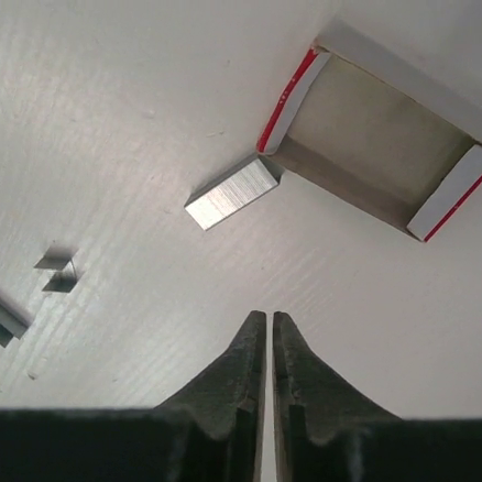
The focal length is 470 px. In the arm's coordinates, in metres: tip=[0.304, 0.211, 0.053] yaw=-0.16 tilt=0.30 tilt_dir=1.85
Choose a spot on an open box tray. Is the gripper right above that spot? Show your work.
Open box tray: at (381, 143)
Where the gripper would land: (282, 245)
Offset right in the picture ≈ 0.033 m
Offset up in the picture ≈ 0.043 m
Picture right, in the arm's axes = (cos(yaw), sin(yaw)) = (cos(-0.16), sin(-0.16)) = (0.987, -0.159)
Picture up, in the arm's axes = (-sin(yaw), cos(yaw)) = (0.159, 0.987)
Move = offset right × picture right + offset up × picture up = 0.033 × (0.987, -0.159) + 0.043 × (0.159, 0.987) = (0.039, 0.037) m
Goal = tip + move = (0.304, 0.211) + (0.039, 0.037) = (0.343, 0.248) m
Distance to move = √(0.039² + 0.037²) = 0.054 m
Lined up (within 0.02 m)? 0.054 ≥ 0.02, so no
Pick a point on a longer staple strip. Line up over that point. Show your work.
Longer staple strip: at (232, 193)
Where the gripper would land: (282, 245)
Offset right in the picture ≈ -0.018 m
Offset up in the picture ≈ 0.022 m
Picture right, in the arm's axes = (cos(yaw), sin(yaw)) = (cos(-0.16), sin(-0.16)) = (0.987, -0.159)
Picture up, in the arm's axes = (-sin(yaw), cos(yaw)) = (0.159, 0.987)
Move = offset right × picture right + offset up × picture up = -0.018 × (0.987, -0.159) + 0.022 × (0.159, 0.987) = (-0.014, 0.025) m
Goal = tip + move = (0.304, 0.211) + (-0.014, 0.025) = (0.290, 0.236) m
Distance to move = √((-0.014)² + 0.025²) = 0.029 m
Lined up already (within 0.02 m)? 0.029 ≥ 0.02, so no
